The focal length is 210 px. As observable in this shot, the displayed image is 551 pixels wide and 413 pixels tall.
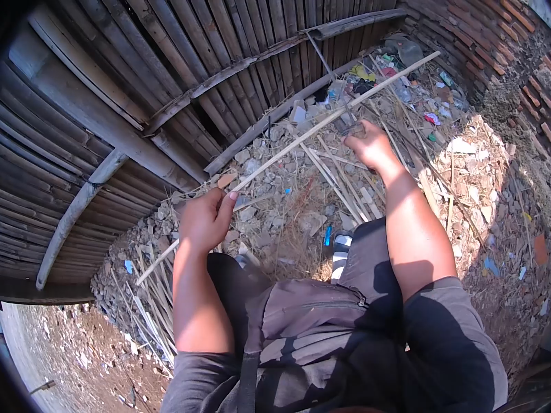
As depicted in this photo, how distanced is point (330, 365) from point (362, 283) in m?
0.19

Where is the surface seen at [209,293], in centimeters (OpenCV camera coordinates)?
(-11.3, 14.3, 32.0)

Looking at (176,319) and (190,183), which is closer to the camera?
(176,319)

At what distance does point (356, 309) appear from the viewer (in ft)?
1.05

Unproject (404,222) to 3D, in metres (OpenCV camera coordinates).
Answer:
(0.211, 0.027, 0.301)

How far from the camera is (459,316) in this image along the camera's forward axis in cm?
16.9

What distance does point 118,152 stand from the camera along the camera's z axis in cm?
46.8

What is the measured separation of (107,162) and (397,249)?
2.412ft

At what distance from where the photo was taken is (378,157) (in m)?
0.34

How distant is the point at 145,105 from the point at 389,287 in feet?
2.36

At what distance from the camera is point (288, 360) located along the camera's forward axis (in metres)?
0.28

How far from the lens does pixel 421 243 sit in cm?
27.1

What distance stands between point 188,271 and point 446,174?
39.91 inches

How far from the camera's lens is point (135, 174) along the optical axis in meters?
0.61

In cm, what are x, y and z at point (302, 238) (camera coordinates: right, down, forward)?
(9.5, 11.3, 74.7)

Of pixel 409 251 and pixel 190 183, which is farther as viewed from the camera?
pixel 190 183

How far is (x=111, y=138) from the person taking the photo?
0.43 metres

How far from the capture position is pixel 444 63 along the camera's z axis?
28.36 inches

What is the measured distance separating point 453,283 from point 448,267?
0.04m

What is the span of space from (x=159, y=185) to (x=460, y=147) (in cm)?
133.9
